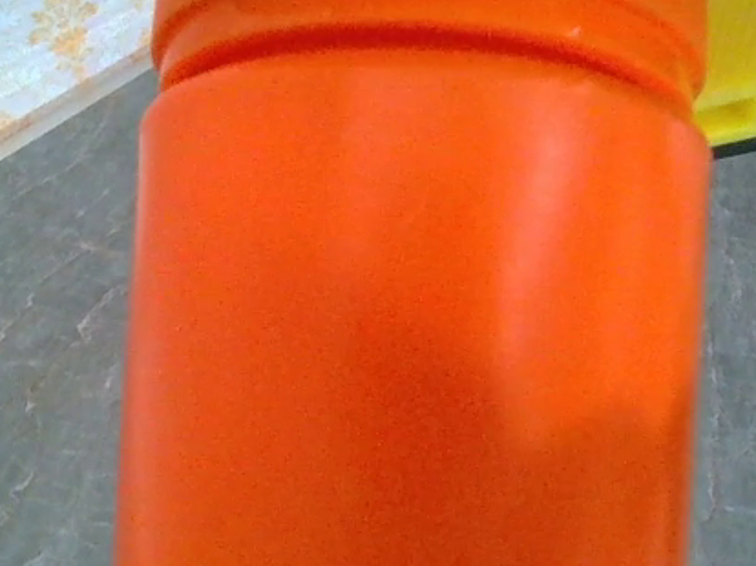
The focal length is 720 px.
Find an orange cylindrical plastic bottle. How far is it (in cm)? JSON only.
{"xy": [426, 156], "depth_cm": 4.9}
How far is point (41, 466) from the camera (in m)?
0.334
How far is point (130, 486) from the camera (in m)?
0.062
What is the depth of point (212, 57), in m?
0.056
